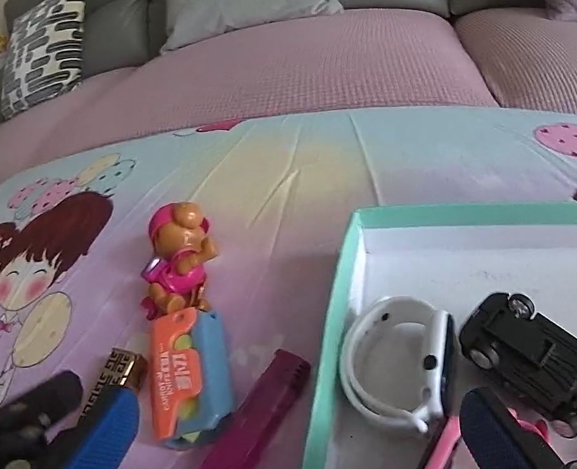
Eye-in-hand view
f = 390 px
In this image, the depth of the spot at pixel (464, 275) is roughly 18 cm.
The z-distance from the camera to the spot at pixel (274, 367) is 17 cm.
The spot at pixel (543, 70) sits 38 cm from the camera.
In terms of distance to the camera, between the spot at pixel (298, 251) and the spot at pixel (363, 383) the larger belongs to the spot at pixel (298, 251).
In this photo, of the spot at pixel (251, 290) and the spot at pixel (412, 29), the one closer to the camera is the spot at pixel (251, 290).
